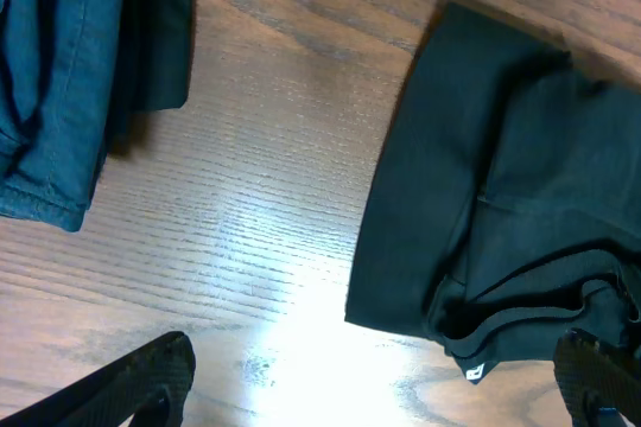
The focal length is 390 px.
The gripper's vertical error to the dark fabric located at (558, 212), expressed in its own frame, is 4.0 cm down.
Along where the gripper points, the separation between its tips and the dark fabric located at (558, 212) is 16.1 cm.
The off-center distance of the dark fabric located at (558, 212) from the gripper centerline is 12.3 cm to the right.
